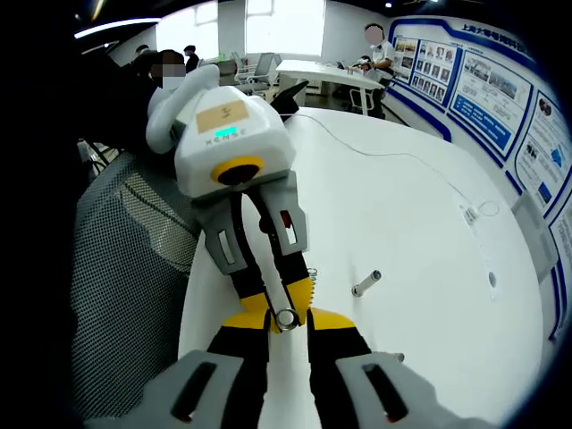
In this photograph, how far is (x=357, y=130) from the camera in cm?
52.4

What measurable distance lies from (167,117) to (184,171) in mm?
33

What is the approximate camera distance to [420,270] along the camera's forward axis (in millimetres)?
242

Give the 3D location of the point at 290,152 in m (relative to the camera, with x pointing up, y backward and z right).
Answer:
(0.039, -0.103, 0.000)

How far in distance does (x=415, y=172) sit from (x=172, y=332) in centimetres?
61.5

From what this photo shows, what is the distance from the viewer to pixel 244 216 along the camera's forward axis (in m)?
0.291

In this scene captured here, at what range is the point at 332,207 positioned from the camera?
0.311 metres

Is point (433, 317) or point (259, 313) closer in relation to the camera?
point (259, 313)

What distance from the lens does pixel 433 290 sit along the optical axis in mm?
220

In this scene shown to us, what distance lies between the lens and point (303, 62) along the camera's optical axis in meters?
2.432

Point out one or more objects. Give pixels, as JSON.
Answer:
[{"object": "ring", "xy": [286, 318]}]

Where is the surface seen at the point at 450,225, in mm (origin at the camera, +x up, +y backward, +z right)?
(-9, -304, 351)

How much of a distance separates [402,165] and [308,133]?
0.881ft

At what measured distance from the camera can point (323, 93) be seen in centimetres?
306.4

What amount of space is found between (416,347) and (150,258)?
1.264ft

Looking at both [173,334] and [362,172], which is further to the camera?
[362,172]

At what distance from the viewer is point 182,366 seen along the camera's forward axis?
4.4 centimetres
